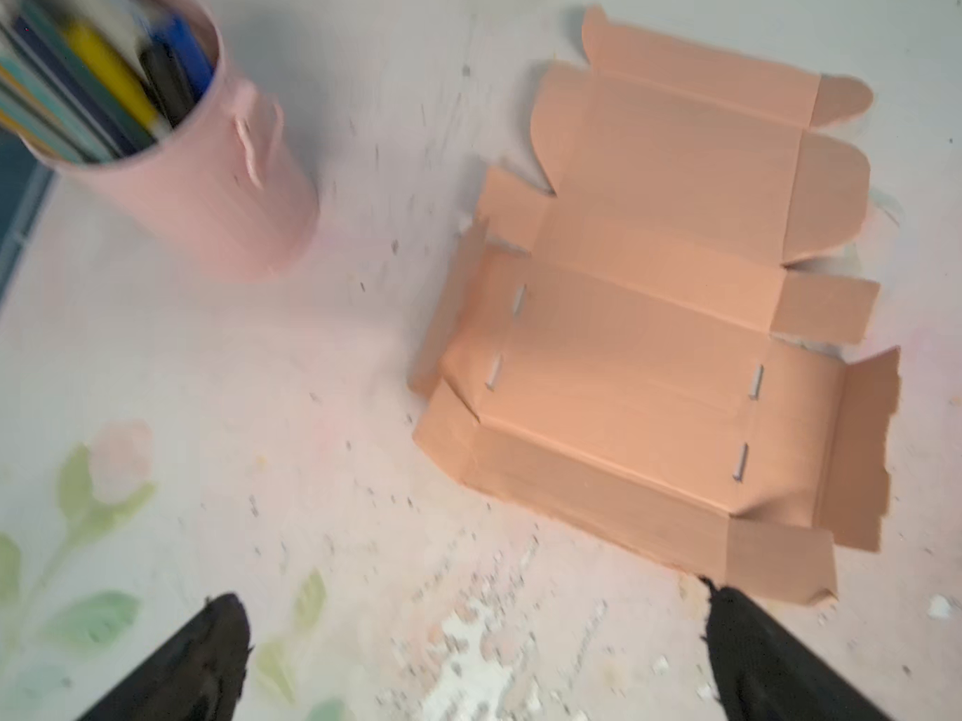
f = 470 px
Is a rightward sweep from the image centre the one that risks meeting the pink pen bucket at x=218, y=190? no
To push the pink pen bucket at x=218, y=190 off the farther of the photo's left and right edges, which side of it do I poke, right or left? left
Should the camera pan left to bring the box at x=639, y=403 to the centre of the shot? no
